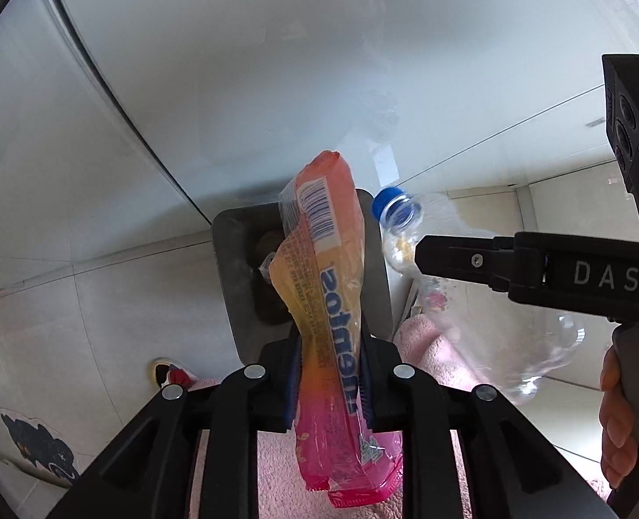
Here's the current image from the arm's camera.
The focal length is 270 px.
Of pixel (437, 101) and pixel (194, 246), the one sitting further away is pixel (194, 246).
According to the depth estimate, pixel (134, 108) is 11 centimeters from the camera.
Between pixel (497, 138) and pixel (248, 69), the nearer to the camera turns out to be pixel (248, 69).
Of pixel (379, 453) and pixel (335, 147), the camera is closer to pixel (379, 453).
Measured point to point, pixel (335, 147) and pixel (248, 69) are 16 centimeters apart.
